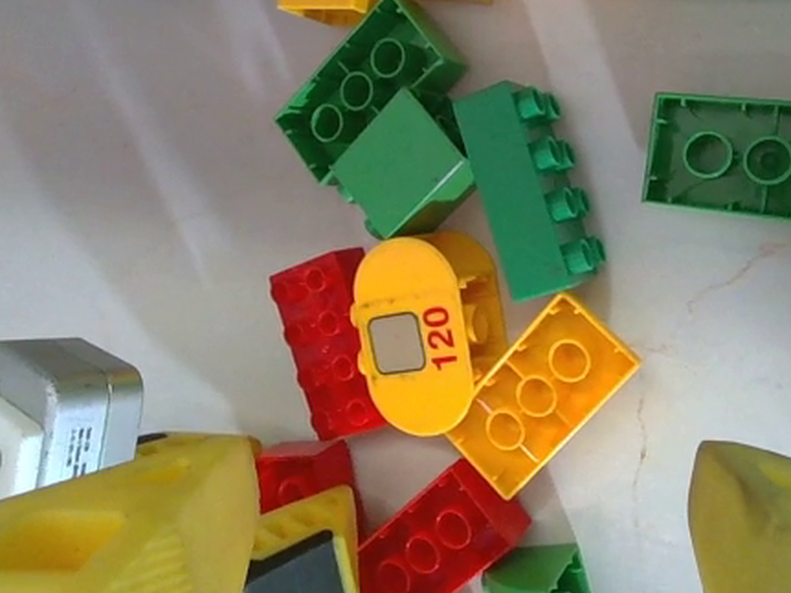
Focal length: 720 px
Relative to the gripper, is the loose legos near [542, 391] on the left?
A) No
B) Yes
A
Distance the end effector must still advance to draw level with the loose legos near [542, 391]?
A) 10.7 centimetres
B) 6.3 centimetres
A
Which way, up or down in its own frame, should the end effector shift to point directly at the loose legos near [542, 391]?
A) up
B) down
B
